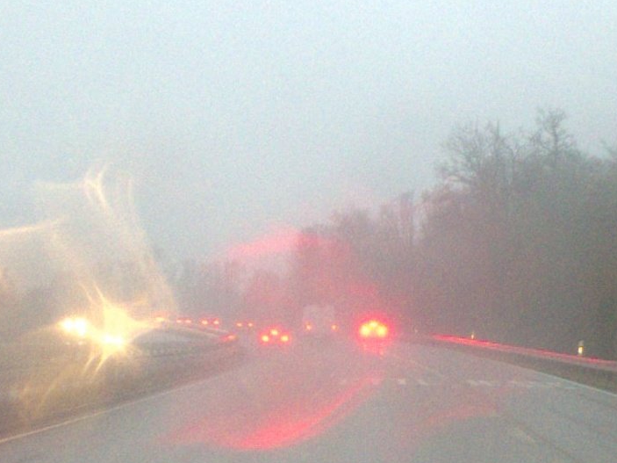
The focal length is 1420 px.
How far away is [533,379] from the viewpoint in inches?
1718

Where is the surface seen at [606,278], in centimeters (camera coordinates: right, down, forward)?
(925, 136, 4334)

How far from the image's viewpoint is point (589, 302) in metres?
43.5

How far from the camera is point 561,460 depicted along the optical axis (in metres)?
43.1

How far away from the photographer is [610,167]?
143 feet

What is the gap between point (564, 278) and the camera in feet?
143

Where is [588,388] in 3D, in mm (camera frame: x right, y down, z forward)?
(8671, 4629, 43225)

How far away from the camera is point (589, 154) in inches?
1711

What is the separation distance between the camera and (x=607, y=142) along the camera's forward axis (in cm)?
4346

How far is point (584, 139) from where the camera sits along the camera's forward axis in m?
43.5

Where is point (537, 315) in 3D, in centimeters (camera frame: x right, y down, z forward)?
(710, 249, 4349)

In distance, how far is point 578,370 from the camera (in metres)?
43.6
